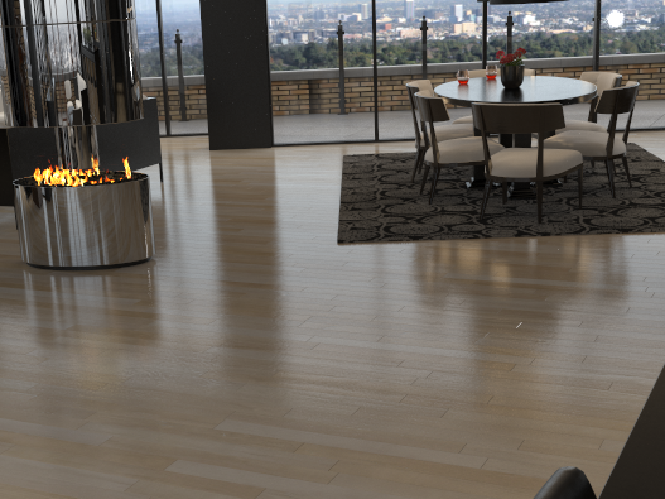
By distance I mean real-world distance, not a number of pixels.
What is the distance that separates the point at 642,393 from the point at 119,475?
6.88ft

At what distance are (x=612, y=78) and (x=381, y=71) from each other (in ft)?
10.1

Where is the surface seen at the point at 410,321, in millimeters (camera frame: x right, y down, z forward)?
(386, 359, 5565)

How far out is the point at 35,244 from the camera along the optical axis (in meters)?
6.88

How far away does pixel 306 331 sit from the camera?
5461 mm

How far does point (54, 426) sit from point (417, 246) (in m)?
3.30

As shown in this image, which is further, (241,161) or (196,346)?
(241,161)

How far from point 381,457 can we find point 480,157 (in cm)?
455

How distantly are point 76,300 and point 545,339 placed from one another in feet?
8.57

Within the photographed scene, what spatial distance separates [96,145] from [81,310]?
136 cm

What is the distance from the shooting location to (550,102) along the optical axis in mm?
7854

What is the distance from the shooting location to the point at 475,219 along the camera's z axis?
25.5 ft

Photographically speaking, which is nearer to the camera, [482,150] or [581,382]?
[581,382]

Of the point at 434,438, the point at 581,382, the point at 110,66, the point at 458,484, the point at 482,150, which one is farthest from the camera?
the point at 482,150

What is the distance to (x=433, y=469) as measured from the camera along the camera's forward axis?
12.7 ft

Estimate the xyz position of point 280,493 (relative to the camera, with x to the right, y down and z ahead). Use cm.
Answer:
(-17, 82, 370)

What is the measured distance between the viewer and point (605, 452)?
13.0 ft

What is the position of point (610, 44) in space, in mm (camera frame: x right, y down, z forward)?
(2747, -2019, 11505)

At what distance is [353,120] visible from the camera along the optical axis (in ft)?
38.6

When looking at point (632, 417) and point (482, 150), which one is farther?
point (482, 150)

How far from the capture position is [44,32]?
21.3ft

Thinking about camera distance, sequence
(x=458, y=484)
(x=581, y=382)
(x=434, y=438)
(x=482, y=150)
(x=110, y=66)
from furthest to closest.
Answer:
(x=482, y=150), (x=110, y=66), (x=581, y=382), (x=434, y=438), (x=458, y=484)

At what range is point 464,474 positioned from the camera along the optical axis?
150 inches
